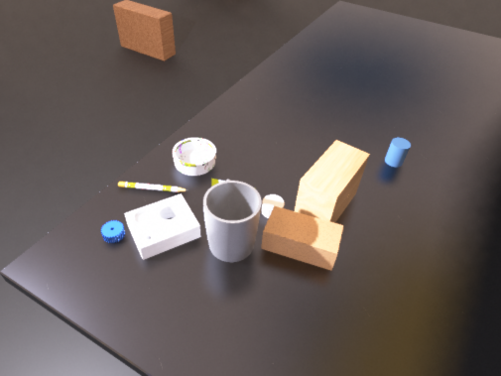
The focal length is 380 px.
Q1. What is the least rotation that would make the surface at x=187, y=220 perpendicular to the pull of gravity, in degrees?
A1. 0

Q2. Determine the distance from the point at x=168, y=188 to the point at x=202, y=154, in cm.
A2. 12.2

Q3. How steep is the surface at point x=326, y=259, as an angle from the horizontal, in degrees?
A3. 90

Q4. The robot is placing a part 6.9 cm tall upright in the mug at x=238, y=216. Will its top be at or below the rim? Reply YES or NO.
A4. YES.

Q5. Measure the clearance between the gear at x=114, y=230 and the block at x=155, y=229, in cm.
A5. 0.8

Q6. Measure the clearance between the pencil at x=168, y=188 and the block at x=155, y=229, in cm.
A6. 3.2

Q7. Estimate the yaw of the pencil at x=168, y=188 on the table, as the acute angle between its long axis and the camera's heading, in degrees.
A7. 88

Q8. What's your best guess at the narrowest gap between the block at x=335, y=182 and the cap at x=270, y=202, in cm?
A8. 2.2

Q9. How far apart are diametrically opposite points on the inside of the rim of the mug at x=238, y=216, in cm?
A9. 7.8

